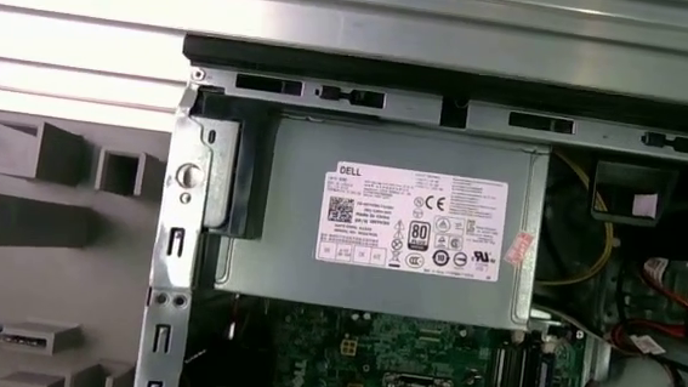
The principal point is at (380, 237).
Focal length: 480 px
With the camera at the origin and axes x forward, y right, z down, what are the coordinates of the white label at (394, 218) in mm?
(203, 6, -8)
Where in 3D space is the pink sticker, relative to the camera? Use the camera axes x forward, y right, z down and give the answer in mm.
(204, 58, 8)
